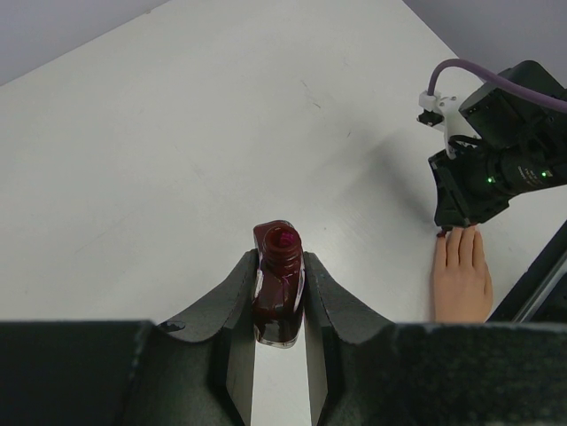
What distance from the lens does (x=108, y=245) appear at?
1.459 ft

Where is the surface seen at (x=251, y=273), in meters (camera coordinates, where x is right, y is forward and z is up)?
(-0.012, 0.118, -0.019)

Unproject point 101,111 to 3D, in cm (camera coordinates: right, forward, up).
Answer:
(-26.0, 48.7, 15.1)

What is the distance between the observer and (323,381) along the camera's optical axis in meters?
0.062

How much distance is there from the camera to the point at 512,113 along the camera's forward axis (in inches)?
12.20

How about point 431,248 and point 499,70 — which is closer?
point 431,248

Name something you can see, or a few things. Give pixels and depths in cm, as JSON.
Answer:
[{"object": "uncapped dark red polish bottle", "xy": [279, 284], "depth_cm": 12.0}]

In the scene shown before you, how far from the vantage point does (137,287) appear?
1.437 ft

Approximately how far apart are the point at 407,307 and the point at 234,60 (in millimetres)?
456

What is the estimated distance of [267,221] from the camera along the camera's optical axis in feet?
1.604

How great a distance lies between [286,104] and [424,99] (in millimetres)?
215

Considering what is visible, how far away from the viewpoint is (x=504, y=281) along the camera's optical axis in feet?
1.745

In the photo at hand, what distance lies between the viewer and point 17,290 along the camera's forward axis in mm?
414

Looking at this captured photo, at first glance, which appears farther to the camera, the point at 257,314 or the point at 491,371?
the point at 257,314

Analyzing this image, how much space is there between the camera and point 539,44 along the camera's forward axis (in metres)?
0.573

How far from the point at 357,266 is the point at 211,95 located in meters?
0.333

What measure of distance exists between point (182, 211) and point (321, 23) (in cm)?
40.0

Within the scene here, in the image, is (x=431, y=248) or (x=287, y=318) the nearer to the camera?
(x=287, y=318)
